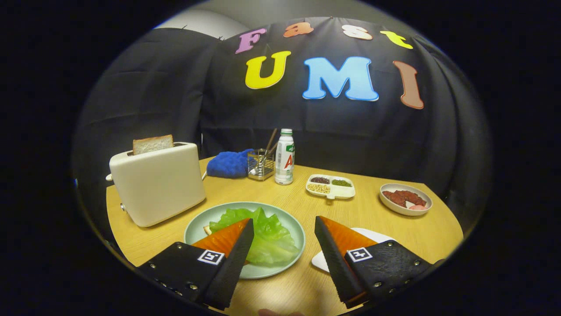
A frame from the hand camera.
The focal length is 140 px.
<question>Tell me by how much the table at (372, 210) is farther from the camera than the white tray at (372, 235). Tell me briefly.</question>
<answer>About 10.4 cm.</answer>
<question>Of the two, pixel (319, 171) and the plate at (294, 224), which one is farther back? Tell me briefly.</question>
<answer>Pixel (319, 171).</answer>
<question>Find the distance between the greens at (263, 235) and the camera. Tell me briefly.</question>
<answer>Estimated at 19.1 cm.</answer>
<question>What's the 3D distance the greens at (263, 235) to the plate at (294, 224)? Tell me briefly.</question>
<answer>Close to 6.8 cm.</answer>
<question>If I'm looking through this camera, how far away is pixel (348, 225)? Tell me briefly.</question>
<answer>Maybe 26.4 cm.</answer>
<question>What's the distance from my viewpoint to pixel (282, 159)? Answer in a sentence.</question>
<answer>I'd estimate 46.1 cm.</answer>
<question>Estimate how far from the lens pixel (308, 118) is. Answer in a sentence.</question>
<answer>It's 63.4 cm away.</answer>
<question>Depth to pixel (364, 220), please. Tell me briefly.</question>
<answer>Estimated at 27.5 cm.</answer>
